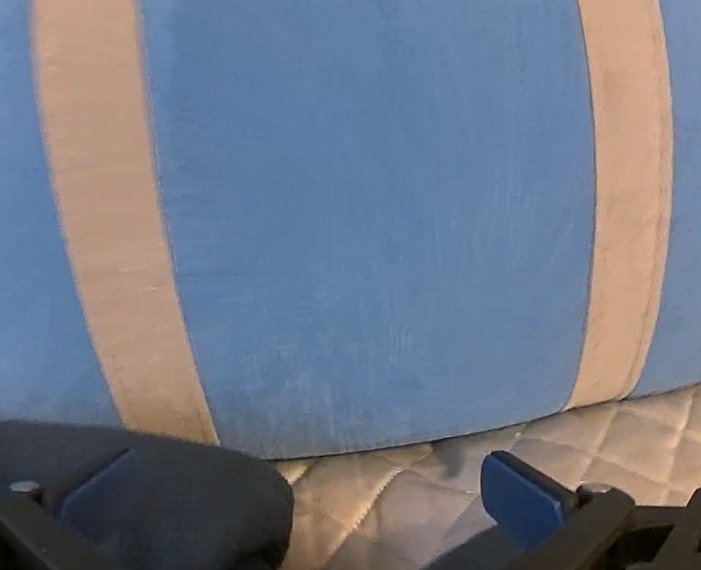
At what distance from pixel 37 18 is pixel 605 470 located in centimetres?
32.5

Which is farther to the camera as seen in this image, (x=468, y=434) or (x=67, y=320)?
(x=468, y=434)

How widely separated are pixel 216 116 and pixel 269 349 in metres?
0.094

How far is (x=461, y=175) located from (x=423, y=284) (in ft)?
0.149

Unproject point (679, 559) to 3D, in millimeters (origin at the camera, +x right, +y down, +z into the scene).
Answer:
(47, 37, 60)

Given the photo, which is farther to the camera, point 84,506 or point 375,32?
point 375,32

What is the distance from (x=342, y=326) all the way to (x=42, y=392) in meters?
0.141

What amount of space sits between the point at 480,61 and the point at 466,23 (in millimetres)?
15

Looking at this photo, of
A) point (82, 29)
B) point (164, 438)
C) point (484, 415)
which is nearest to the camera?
point (82, 29)

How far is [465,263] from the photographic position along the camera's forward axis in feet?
0.699

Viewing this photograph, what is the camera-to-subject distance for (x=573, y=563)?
0.064 metres

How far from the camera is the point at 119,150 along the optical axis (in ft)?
0.606

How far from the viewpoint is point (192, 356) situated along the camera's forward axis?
0.709ft

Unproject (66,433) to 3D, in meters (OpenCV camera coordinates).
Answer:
(-0.117, 0.060, 0.198)

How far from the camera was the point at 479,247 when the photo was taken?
0.211 meters

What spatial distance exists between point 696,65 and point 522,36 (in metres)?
0.090

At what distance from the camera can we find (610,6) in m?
0.183

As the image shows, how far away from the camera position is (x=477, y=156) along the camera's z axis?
198 millimetres

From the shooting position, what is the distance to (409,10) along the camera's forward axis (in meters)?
0.179

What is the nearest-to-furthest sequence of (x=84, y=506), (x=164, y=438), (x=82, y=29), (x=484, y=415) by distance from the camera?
(x=84, y=506) < (x=82, y=29) < (x=164, y=438) < (x=484, y=415)

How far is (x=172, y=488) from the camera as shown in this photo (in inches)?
7.35

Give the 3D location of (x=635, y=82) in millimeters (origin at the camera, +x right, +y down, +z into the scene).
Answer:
(119, -85, 193)

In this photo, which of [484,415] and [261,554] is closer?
[261,554]
